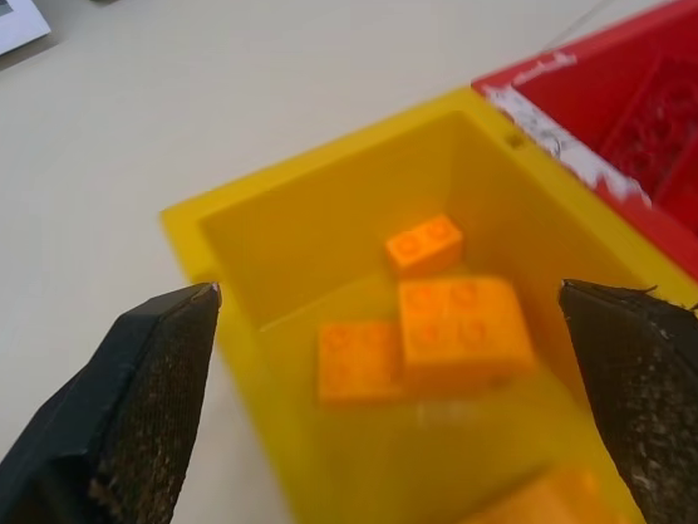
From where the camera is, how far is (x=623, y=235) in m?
0.139

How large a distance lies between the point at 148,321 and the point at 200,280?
7.2 cm

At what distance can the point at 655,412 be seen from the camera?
7.1 centimetres

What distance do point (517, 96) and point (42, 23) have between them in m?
0.379

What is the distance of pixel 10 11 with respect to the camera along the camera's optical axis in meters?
0.361

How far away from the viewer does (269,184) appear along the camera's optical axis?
0.167 m

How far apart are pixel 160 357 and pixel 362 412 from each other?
129 millimetres

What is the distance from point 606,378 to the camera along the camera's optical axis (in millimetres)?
85

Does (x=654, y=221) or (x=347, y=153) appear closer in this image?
(x=654, y=221)

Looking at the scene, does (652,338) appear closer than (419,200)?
Yes

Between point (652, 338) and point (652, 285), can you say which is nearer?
point (652, 338)

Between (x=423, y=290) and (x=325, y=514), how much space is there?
92 millimetres

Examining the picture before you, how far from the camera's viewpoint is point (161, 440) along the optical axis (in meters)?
0.071

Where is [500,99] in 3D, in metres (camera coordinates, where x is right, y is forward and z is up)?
(0.054, 0.176, 0.058)

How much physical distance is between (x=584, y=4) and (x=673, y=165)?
20.8 cm

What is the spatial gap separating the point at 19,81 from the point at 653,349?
0.431 metres

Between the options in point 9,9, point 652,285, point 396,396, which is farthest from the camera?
point 9,9

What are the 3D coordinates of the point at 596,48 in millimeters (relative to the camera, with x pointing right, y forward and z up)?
(97, 189, 83)

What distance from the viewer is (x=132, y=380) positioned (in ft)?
0.209

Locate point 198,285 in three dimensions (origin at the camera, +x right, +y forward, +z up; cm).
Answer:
(-3.1, 10.2, -0.5)

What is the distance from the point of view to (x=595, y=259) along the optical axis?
14.5cm

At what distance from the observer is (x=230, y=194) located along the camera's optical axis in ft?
0.540

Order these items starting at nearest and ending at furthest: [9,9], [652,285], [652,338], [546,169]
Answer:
[652,338], [652,285], [546,169], [9,9]
